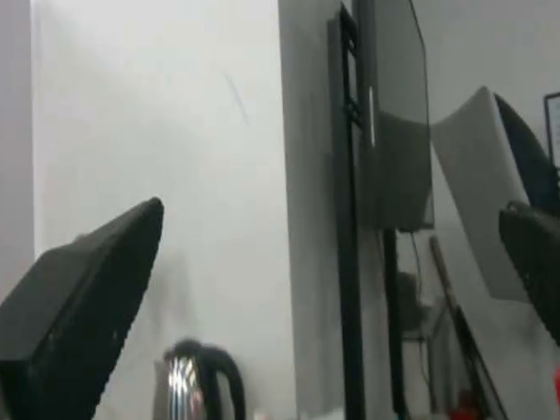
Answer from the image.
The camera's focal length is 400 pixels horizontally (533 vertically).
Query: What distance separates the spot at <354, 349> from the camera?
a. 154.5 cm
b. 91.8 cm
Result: b
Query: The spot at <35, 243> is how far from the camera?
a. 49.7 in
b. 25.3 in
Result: a
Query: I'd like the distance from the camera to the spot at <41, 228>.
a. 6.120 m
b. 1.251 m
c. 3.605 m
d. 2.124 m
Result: b
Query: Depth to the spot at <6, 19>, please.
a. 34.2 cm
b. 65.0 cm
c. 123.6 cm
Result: c
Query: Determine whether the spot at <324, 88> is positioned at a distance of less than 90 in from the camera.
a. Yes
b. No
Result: a
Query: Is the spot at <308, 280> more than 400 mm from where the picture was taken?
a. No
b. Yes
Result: b
